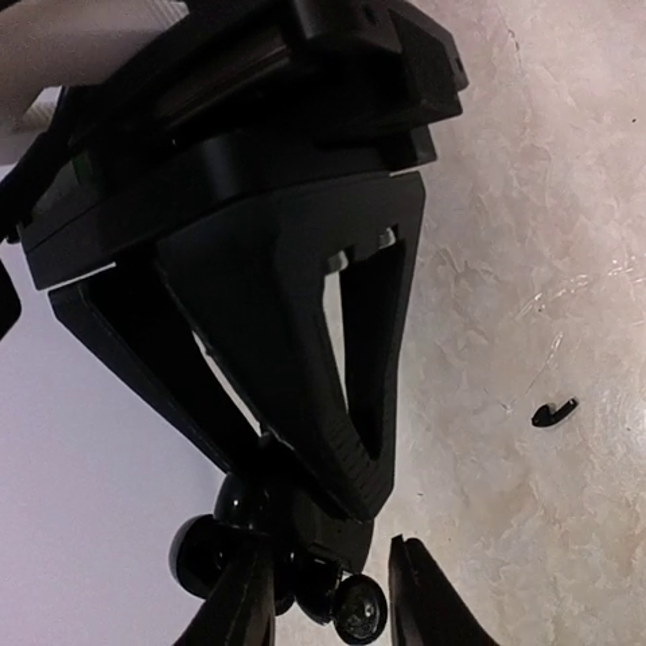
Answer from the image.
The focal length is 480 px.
Input: How close are the fingertips to the small black hooked scrap seen at 551,413, distance-wise? Answer in millimetres. No need to be exact.
Output: 231
Input: left/right + up/down from the gripper's centerline to the glossy black bead seen at 357,613
Answer in millimetres. No need to be exact. Positive means left and down.
Output: [-6, 13]
